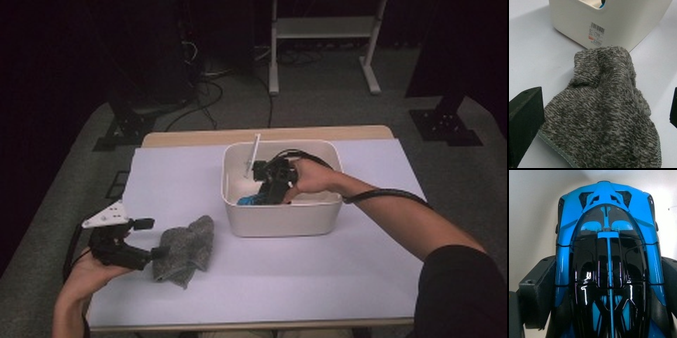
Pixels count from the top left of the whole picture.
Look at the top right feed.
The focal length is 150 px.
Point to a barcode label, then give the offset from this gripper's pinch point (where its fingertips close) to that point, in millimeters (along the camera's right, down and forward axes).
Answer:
(596,33), offset (-4, -85, 122)

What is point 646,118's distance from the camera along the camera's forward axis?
0.144m

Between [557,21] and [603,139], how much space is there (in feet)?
0.736

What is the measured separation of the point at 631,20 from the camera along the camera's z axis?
20.1 cm

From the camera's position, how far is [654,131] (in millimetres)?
141

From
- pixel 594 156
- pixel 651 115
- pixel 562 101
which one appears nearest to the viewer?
pixel 594 156

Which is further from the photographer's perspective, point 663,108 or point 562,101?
point 663,108

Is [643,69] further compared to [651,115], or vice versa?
[643,69]

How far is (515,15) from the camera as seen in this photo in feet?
1.056

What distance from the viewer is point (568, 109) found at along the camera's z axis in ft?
0.515

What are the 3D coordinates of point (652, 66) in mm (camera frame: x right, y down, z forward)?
(112, -34, 286)

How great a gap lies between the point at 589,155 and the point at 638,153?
4.2 cm

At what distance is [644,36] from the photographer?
0.315 metres

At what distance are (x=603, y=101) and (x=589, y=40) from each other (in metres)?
0.145

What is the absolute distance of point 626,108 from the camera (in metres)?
0.129

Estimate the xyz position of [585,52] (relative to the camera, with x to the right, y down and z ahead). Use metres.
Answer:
(-0.010, -0.041, 0.200)

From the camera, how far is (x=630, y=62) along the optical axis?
16.9 cm

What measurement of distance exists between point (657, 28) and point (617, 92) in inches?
12.17

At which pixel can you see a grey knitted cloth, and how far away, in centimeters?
(602, 112), 13.8 centimeters
